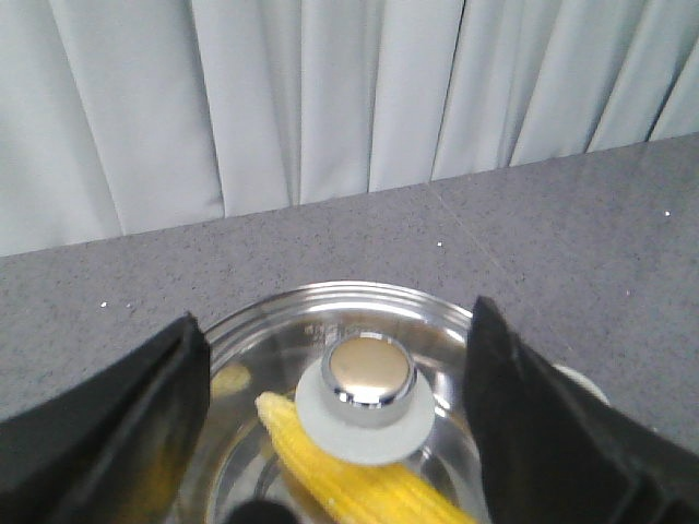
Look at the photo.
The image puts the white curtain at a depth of 526 millimetres.
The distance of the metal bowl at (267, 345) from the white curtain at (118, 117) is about 306 millimetres.
